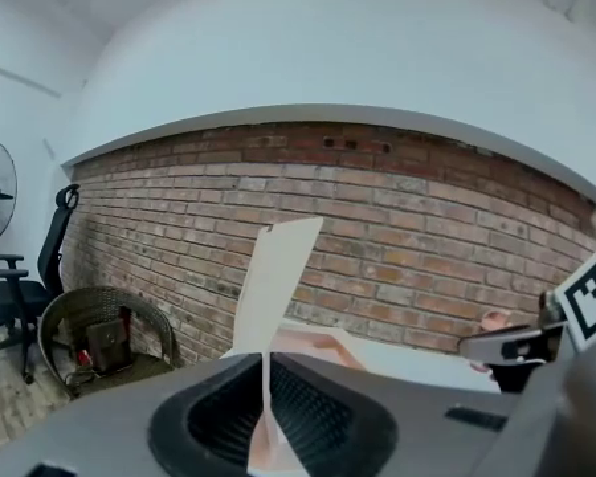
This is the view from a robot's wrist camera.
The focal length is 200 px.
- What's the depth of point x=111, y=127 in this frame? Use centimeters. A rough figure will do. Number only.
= 80
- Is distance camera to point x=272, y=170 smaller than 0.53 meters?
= no
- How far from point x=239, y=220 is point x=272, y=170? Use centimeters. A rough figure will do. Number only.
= 23
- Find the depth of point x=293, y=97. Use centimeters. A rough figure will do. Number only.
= 57
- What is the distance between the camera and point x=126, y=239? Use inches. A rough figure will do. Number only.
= 34
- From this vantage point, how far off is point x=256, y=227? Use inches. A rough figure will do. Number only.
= 28
